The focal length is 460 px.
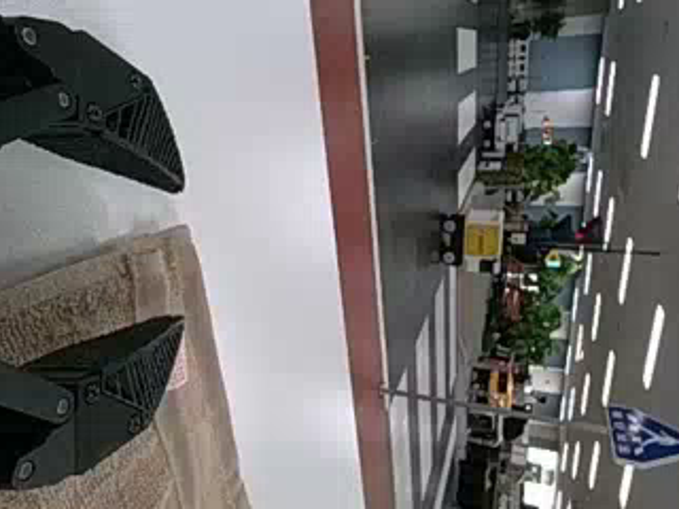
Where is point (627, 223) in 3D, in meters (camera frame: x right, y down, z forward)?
(5.253, -0.561, 8.260)

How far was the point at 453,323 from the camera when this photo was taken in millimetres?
6542

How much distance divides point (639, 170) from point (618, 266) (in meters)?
1.891

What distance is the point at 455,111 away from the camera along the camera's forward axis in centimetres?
587.4

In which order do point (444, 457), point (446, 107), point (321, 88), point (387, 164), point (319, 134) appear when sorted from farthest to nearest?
point (444, 457) > point (446, 107) > point (387, 164) > point (321, 88) > point (319, 134)

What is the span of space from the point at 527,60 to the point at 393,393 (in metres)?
12.592

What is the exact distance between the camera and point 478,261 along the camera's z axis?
5.261 metres

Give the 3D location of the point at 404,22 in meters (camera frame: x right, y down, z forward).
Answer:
(0.509, -1.825, 3.577)

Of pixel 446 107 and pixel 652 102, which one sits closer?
pixel 446 107

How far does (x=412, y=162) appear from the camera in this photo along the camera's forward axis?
407.9cm

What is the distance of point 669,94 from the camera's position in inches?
244.51

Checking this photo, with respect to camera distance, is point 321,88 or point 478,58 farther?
point 478,58

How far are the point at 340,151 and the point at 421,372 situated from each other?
119.53 inches

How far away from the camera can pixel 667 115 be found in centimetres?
622.0

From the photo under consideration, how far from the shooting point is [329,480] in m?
0.470

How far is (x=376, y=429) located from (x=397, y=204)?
177.8 cm

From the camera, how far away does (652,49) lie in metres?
7.246

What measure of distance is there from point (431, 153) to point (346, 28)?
7.710 ft

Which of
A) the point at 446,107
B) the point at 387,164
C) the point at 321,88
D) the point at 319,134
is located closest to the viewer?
the point at 319,134

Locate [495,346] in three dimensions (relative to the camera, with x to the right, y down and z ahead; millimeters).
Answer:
(3548, 2102, 10390)

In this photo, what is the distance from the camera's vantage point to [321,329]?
1.389 feet

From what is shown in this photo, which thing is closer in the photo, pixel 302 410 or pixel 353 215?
pixel 302 410

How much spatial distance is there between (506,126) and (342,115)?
6970mm
